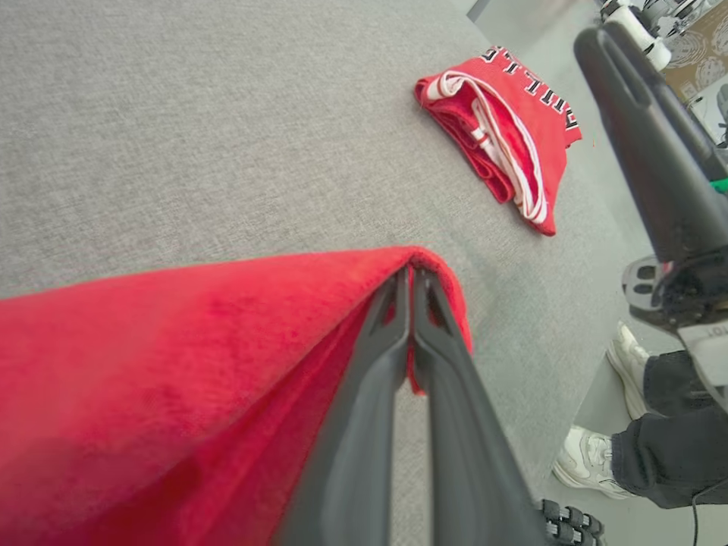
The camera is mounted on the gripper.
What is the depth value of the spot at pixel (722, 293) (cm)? roughly 10.3 centimetres
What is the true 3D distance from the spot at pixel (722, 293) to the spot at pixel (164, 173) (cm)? roughly 21.4 centimetres
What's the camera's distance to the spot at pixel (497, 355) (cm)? roughly 23.3 centimetres
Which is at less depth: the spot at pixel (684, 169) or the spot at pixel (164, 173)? the spot at pixel (684, 169)
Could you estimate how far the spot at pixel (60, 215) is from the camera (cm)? roughly 14.1 centimetres
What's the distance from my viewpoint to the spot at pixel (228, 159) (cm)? roughly 18.4 centimetres
